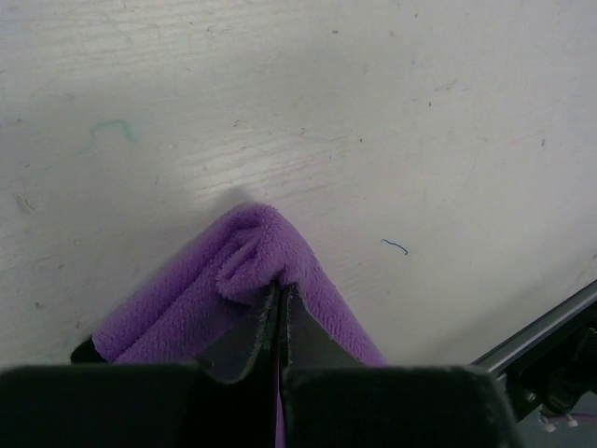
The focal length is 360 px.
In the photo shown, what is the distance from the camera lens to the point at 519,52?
20.9 cm

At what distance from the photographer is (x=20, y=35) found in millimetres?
107

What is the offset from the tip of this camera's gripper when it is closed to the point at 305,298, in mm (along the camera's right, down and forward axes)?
(9, 4, -4)

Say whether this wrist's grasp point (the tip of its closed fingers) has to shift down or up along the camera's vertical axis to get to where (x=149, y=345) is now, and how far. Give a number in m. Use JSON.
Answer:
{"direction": "down", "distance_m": 0.022}

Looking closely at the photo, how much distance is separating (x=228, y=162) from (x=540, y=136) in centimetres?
21.6

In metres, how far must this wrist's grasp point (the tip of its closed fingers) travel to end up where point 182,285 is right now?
0.041

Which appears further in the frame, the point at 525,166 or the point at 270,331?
the point at 525,166

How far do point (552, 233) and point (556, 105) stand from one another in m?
0.105

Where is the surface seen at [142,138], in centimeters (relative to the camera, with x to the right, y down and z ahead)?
(-5.9, -3.2, 13.1)

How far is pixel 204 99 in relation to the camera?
0.448ft

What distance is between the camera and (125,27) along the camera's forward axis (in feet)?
0.389

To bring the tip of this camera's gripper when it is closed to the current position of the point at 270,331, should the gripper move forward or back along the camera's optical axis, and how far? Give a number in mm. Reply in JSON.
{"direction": "back", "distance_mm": 55}

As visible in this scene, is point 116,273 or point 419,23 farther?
point 419,23

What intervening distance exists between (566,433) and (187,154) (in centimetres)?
53.8

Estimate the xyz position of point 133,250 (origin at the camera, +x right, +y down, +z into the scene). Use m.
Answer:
(-0.066, 0.009, 0.141)

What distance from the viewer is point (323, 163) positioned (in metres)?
0.169

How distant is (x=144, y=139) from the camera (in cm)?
13.1

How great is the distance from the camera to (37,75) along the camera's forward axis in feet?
0.366

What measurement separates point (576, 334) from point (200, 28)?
40.0 centimetres

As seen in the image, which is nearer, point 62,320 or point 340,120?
point 62,320

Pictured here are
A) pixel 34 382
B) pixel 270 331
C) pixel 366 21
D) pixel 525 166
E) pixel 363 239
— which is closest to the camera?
pixel 34 382

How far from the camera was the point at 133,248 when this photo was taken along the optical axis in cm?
14.0

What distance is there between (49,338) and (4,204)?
0.053m

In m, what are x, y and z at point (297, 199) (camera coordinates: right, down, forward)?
(-0.003, -0.013, 0.169)

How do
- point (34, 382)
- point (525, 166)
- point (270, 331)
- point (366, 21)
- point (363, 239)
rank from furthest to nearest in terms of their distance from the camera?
point (525, 166) > point (363, 239) > point (366, 21) > point (270, 331) > point (34, 382)

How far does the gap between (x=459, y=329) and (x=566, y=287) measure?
14.5 centimetres

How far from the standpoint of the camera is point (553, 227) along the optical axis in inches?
11.34
